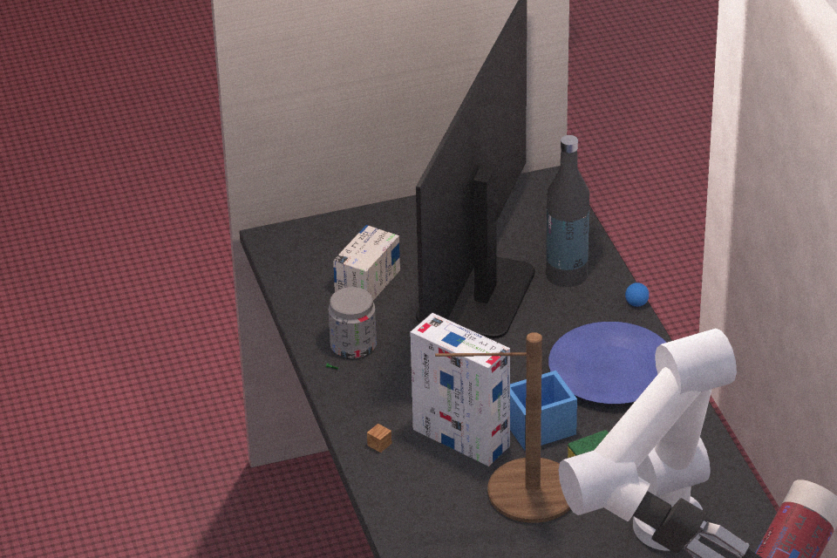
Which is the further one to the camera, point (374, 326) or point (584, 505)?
point (374, 326)

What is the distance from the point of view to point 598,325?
4.64 metres

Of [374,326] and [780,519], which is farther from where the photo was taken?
[374,326]

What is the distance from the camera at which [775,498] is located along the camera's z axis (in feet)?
17.07

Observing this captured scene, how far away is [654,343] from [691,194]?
1.45 metres

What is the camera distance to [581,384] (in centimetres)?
454.0

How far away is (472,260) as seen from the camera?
465.2cm

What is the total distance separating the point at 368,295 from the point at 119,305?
127.6 centimetres

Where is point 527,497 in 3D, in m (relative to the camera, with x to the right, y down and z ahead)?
(0.180, 0.359, 4.307)

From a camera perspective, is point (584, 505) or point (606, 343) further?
point (606, 343)

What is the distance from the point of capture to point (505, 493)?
4315mm

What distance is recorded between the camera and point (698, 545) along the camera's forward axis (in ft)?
13.08

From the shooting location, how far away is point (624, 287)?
4755mm

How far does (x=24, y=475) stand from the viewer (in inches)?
208.92

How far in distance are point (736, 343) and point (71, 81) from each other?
1.99m

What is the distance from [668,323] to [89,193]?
139.2 centimetres

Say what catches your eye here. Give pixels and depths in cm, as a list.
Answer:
- plate [607,361]: 458.8 cm
- monitor [476,196]: 456.9 cm

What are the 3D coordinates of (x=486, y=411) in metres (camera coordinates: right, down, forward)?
(0.111, 0.217, 4.315)
